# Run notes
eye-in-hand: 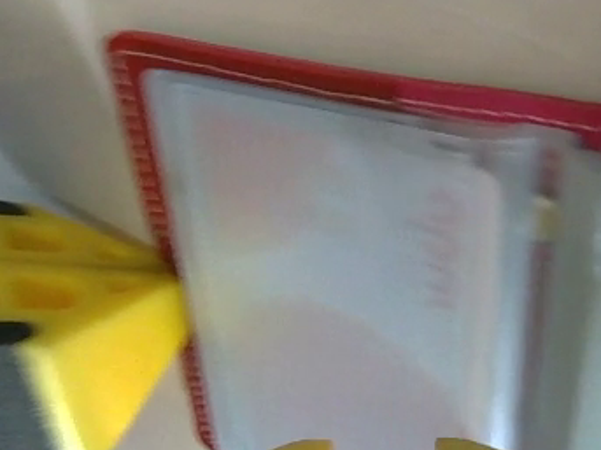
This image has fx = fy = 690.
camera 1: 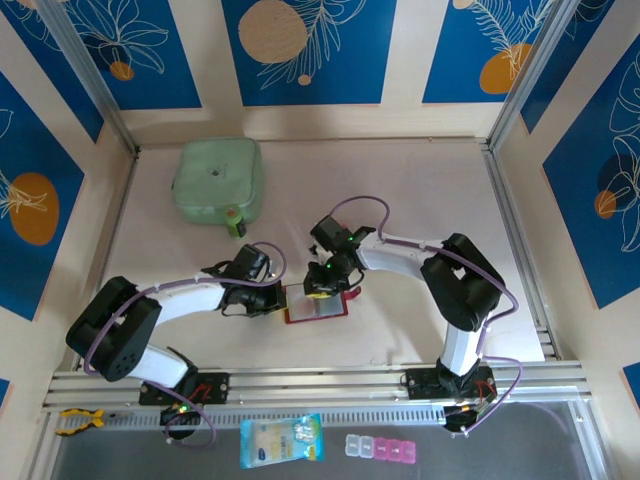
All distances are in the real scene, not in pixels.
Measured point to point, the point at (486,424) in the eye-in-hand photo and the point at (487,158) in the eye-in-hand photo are 4.5 cm apart.
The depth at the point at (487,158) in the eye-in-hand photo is 8.5 cm.
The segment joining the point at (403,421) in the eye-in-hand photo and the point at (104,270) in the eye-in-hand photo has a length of 6.4 cm.
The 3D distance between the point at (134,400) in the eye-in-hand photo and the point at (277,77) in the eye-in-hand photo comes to 7.0 cm.
